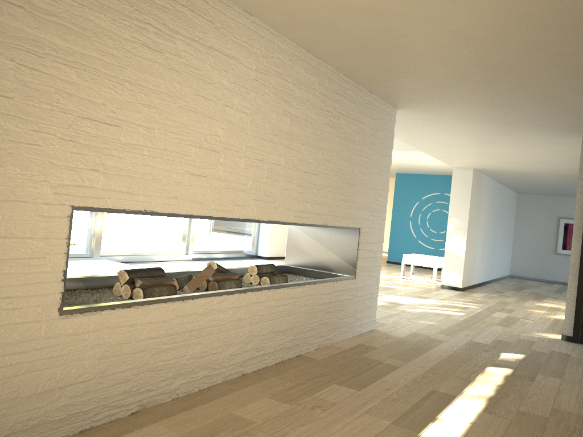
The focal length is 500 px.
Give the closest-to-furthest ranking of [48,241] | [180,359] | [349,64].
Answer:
[48,241] → [180,359] → [349,64]

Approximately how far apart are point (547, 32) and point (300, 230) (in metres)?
2.43

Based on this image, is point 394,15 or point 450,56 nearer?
point 394,15

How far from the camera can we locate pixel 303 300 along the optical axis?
336 centimetres

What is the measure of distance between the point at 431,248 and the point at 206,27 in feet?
33.3

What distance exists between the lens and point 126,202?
207cm

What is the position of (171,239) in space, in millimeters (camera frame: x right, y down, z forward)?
(-1911, 442, 8013)

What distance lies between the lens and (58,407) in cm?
189

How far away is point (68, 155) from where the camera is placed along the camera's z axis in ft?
6.02

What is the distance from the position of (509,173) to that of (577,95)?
16.3ft

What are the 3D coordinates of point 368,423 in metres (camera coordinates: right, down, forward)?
(0.36, 0.98, 2.35)

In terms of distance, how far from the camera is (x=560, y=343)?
466cm

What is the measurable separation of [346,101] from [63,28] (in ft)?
7.30

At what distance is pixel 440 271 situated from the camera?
11475 mm

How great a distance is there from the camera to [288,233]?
439 centimetres

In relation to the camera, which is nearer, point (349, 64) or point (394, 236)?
point (349, 64)

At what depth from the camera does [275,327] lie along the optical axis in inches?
122

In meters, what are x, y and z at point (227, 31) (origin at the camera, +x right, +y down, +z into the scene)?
(-0.32, -0.90, 2.50)

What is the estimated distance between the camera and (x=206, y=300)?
8.34 ft

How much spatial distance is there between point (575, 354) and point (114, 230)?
5722 millimetres

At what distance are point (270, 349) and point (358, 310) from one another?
49.7 inches

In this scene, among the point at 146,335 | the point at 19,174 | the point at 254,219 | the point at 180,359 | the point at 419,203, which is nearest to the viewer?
the point at 19,174

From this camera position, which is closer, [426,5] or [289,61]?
[426,5]
